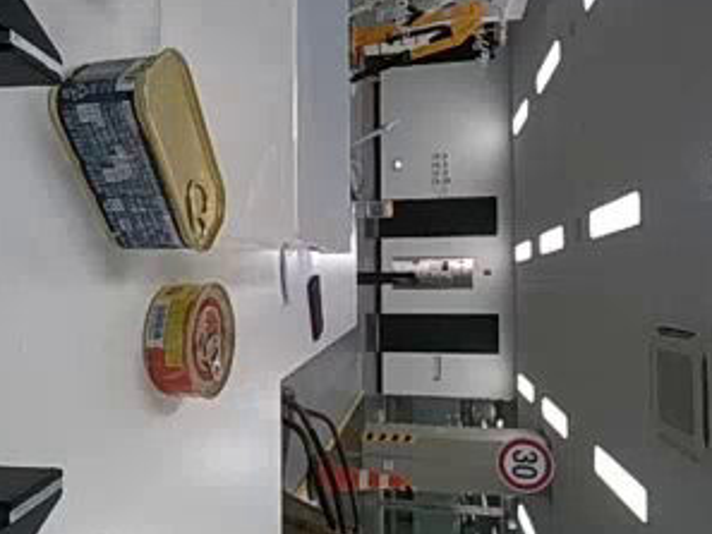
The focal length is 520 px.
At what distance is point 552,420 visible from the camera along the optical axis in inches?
286.70

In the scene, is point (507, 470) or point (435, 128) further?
point (435, 128)

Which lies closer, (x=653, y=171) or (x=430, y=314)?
(x=653, y=171)

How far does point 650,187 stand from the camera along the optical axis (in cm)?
436.2

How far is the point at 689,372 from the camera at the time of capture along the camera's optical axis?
3646mm

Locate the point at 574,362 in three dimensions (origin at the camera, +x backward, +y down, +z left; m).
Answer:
(-6.457, 1.157, -2.606)

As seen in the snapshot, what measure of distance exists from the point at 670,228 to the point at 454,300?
19.734ft

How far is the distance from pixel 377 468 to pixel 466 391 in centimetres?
279.0

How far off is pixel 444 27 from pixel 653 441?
15.646 ft

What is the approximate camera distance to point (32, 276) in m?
0.29

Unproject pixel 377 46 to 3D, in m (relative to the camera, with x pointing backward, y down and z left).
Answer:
(-6.149, -2.587, -0.238)

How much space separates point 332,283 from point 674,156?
343.3 cm

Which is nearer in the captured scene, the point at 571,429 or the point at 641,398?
the point at 641,398

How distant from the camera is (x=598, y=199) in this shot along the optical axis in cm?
566.2

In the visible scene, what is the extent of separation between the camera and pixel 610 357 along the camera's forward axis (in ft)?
17.13

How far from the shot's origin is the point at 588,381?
589.0 centimetres

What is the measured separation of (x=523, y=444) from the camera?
4442 millimetres
